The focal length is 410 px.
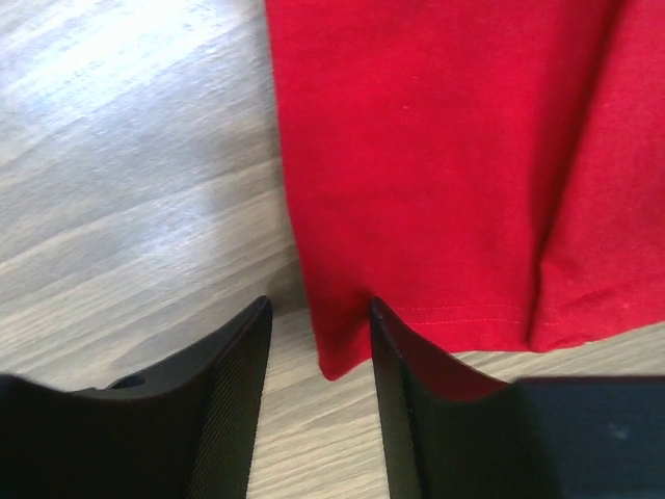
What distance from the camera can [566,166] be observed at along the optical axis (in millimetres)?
130

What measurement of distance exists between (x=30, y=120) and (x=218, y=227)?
5.9cm

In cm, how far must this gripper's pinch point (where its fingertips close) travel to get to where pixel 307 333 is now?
1.8

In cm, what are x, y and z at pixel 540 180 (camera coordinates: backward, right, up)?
(-13.2, 6.7, 2.4)

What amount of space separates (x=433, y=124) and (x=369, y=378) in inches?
4.31

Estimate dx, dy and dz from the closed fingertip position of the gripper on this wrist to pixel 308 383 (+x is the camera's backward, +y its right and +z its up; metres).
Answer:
(-0.026, -0.005, -0.037)

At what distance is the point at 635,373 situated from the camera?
0.638 feet

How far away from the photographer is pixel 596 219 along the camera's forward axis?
0.439ft

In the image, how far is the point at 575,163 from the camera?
0.126 m

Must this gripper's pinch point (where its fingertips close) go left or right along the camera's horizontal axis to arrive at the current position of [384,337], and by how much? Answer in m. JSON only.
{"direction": "right", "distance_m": 0.019}

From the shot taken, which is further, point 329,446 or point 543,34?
point 329,446

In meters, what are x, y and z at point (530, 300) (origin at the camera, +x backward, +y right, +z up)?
(-0.152, 0.073, -0.017)

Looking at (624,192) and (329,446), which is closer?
(624,192)

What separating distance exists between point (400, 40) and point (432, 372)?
0.281 ft

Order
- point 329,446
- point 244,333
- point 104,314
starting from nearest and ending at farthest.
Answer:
point 244,333
point 104,314
point 329,446

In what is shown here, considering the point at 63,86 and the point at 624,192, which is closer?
the point at 63,86

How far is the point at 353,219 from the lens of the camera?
133mm

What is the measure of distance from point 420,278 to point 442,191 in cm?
3.3

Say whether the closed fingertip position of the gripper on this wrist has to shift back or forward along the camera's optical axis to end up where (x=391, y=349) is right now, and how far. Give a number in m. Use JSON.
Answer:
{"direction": "back", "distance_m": 0.054}

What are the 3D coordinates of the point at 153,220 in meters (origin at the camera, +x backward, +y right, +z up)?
(-0.131, -0.059, 0.011)

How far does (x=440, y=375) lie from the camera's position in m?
0.078

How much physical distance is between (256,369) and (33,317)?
0.302 feet

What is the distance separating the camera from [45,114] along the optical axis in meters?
0.113

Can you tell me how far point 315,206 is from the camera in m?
0.130

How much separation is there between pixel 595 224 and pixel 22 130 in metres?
0.179

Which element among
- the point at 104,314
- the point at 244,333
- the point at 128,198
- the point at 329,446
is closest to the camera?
the point at 244,333

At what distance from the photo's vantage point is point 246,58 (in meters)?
0.111
